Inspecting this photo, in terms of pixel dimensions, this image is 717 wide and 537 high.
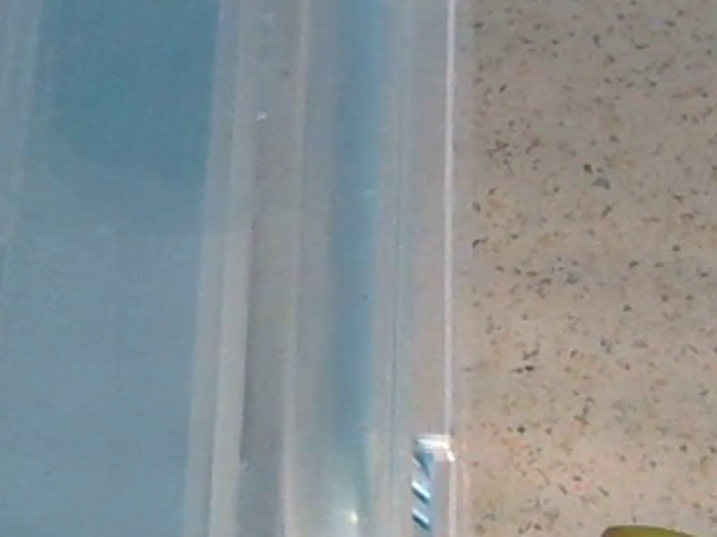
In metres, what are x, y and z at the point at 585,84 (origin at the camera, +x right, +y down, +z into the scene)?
(0.079, -0.065, 0.334)

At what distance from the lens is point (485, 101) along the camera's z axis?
335mm

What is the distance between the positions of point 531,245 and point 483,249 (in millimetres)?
16

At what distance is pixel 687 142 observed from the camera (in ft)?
1.077

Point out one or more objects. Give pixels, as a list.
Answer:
- clear lid (173, 254)

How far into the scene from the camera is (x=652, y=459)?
0.307 metres

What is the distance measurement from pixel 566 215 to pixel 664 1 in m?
0.087

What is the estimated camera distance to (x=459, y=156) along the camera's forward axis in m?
0.332

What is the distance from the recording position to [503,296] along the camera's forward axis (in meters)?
0.320

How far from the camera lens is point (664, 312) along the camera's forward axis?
317 millimetres

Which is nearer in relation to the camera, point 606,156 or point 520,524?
point 520,524

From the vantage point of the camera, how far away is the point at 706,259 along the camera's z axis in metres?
0.319

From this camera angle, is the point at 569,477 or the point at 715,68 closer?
the point at 569,477

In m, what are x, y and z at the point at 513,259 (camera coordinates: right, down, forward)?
(0.052, -0.003, 0.323)

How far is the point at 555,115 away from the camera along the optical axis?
1.092 feet

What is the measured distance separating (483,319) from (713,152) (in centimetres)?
9.6

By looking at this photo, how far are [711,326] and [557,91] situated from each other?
0.094 meters
